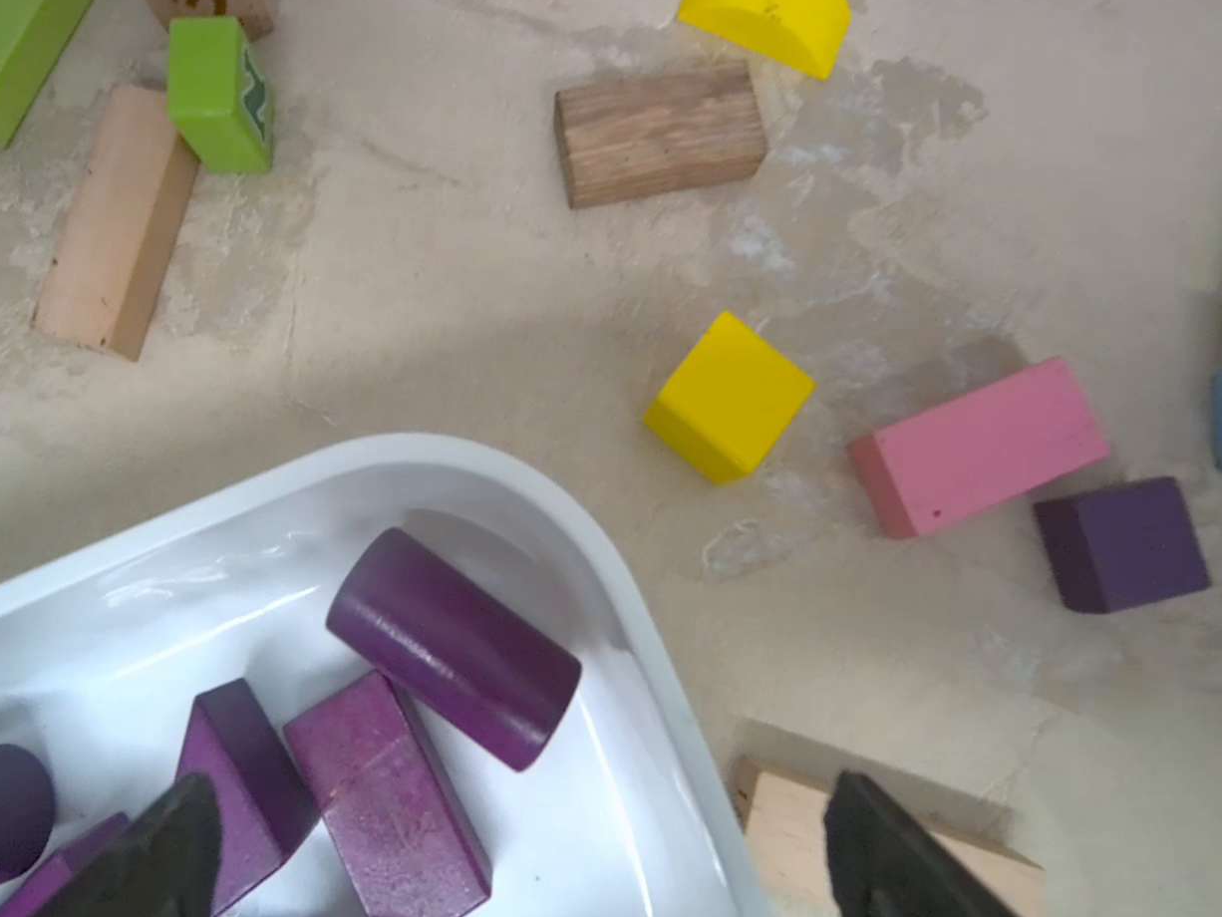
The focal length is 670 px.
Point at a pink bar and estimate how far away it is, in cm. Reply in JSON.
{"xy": [978, 445], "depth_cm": 18.9}
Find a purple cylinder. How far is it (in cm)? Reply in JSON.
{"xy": [453, 648], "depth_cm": 16.6}
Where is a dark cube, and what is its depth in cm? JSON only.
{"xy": [1120, 546], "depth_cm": 18.5}
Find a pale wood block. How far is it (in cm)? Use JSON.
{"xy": [784, 829], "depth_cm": 17.3}
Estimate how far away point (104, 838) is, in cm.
17.6
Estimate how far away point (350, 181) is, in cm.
21.8
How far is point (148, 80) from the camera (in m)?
0.224
